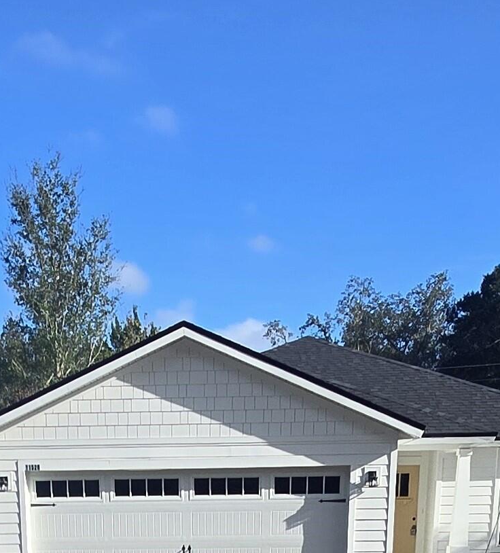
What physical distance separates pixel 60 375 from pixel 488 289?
83.4 feet

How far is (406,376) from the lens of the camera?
39.8 feet

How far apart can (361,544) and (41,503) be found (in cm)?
452

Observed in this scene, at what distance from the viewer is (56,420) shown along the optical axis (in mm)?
8861

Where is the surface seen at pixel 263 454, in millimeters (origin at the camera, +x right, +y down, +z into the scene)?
(205, 2497, 8617)

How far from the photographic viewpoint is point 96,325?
2156cm

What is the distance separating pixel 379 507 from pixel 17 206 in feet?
56.8

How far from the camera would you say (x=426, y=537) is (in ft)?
33.1

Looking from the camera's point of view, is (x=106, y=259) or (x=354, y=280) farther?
(x=354, y=280)

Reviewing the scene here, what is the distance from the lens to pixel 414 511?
10.3 metres

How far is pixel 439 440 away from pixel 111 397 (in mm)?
4834

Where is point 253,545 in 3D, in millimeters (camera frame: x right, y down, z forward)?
(54, 3778, 8690)

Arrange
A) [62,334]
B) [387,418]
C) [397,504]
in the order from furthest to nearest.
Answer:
1. [62,334]
2. [397,504]
3. [387,418]

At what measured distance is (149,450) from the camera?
28.6ft

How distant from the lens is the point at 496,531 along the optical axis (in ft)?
32.6

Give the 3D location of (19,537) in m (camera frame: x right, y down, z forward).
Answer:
(-3.17, 3.62, 8.83)

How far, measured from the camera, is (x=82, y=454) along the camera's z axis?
28.8 feet

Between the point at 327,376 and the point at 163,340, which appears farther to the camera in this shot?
the point at 327,376

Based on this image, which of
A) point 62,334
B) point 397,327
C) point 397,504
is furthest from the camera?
point 397,327

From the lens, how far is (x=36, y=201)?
2170 centimetres

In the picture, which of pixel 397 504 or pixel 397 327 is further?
pixel 397 327

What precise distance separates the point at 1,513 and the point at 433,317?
1391 inches

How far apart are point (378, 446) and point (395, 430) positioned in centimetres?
33
